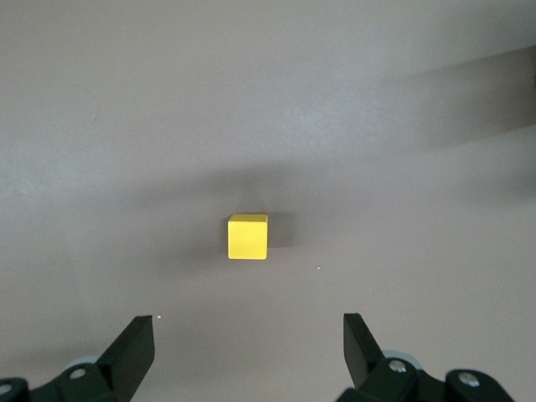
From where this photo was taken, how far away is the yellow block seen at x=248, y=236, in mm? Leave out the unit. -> 410
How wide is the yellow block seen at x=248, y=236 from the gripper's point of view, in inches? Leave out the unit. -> 2.0
